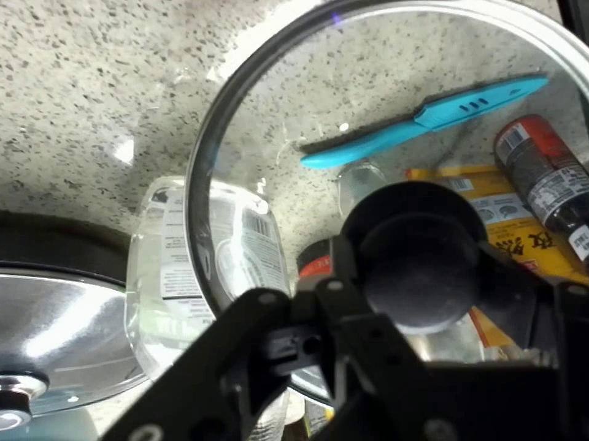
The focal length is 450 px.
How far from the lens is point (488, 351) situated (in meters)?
0.31

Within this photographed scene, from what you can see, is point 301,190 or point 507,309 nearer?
point 507,309

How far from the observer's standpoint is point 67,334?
39.2cm

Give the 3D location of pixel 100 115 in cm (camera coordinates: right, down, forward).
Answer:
(-12.2, -6.7, 29.7)

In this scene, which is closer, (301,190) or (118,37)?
(118,37)

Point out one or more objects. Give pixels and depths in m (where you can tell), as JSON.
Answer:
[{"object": "teal utensil", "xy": [427, 123], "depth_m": 0.345}, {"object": "round glass lid", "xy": [317, 104]}]

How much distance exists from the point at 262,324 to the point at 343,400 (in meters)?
0.03

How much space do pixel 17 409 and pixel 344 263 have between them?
0.34m

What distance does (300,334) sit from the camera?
0.12 metres

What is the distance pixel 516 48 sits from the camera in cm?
31.1

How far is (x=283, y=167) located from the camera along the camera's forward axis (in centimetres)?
36.6

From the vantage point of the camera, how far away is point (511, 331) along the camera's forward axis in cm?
12.9

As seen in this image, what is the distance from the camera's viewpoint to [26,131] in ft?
0.97

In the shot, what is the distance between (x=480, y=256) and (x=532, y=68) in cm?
24.8

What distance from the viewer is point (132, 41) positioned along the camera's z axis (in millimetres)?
262

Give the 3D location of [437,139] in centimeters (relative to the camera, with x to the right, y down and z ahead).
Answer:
(12.1, -6.9, 37.1)

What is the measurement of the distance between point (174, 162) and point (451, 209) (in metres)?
0.23
